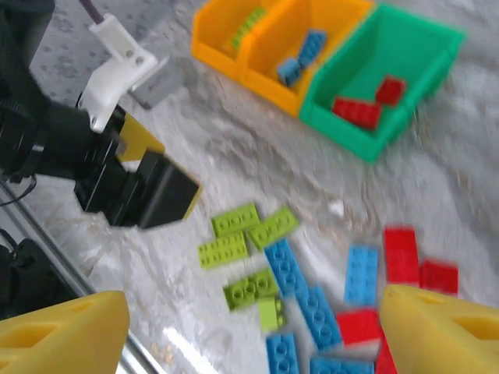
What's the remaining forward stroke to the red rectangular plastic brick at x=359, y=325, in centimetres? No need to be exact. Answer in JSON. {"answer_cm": 15}
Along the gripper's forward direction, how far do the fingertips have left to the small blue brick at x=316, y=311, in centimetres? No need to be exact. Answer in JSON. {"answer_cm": 17}
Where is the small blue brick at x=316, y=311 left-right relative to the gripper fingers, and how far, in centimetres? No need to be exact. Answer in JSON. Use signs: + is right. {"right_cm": 7}
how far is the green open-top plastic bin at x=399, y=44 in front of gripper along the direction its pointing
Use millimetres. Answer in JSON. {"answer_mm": 388}
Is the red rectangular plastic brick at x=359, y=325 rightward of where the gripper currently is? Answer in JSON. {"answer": true}
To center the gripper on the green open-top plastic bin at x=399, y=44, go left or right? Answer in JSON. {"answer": "right"}
